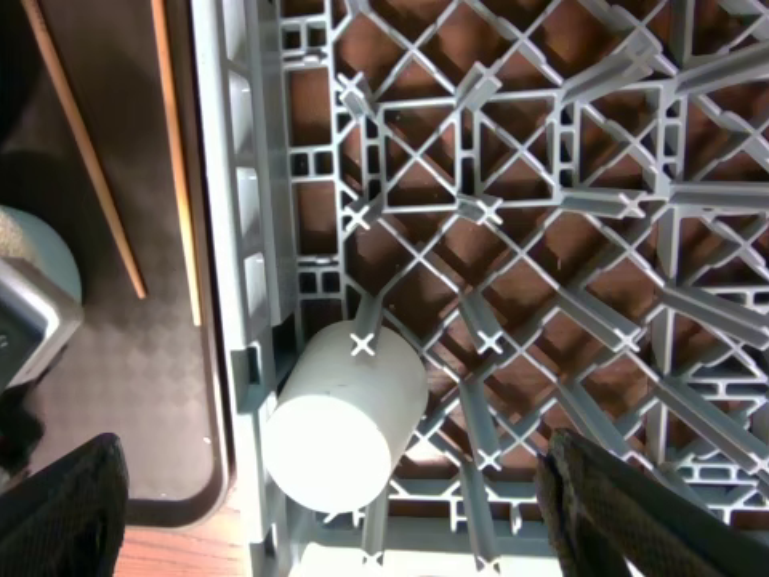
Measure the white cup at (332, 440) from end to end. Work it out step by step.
Physical size ≈ 9.6 cm
Endpoints: (301, 504), (389, 329)
Apparent size = √((389 - 301)² + (504 - 329)²) = 196 px
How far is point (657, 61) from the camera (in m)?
0.25
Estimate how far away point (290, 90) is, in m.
0.29
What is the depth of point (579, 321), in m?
0.25
